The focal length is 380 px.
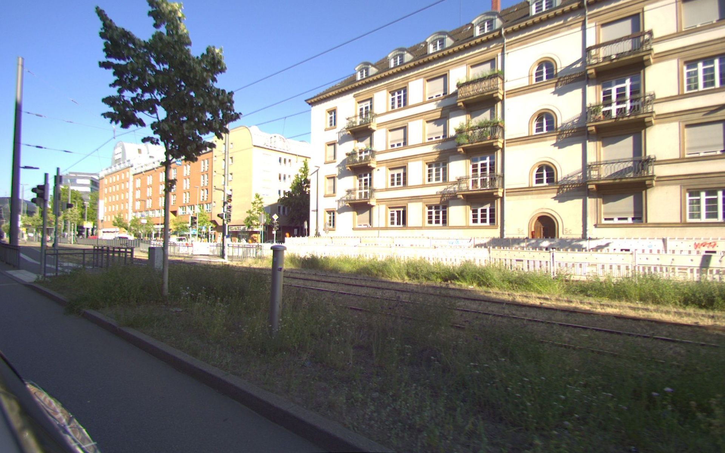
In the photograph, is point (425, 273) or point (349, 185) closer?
point (425, 273)

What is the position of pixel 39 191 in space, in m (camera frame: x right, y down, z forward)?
(-11.22, -1.17, 13.32)

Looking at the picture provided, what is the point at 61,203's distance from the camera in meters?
17.9

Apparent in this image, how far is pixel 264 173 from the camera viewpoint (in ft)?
202

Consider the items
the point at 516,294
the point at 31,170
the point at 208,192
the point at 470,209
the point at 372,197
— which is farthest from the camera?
the point at 208,192

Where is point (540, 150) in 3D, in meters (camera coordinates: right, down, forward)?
(11.35, -4.46, 23.30)

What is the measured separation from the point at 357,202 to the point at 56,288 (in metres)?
24.5

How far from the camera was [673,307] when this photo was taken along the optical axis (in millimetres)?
8698

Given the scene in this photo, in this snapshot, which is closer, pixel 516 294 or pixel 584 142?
pixel 516 294

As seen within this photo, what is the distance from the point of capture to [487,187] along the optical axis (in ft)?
84.4

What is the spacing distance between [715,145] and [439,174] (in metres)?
15.0

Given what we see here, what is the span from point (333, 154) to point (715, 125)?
2653cm

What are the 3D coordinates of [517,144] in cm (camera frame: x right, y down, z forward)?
(1037, -508, 2424)

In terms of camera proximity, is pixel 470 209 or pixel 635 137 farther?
pixel 470 209

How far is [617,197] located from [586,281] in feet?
39.0

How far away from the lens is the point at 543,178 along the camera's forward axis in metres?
25.6

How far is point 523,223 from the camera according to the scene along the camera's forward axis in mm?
23830

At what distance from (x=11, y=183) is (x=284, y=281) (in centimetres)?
1504

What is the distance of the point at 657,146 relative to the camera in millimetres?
19490

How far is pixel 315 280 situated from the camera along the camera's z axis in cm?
1408

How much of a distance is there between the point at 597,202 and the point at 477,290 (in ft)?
46.0

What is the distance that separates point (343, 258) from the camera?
18.8 metres

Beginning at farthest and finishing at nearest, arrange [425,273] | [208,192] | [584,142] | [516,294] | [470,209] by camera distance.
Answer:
1. [208,192]
2. [470,209]
3. [584,142]
4. [425,273]
5. [516,294]
